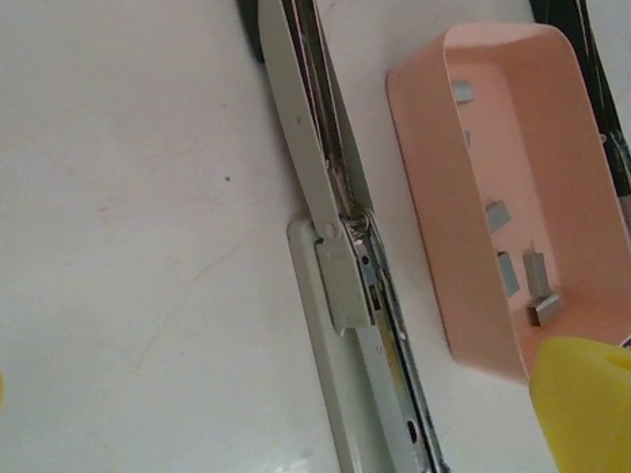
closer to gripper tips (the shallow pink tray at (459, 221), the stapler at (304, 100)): the stapler
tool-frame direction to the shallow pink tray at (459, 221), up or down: down
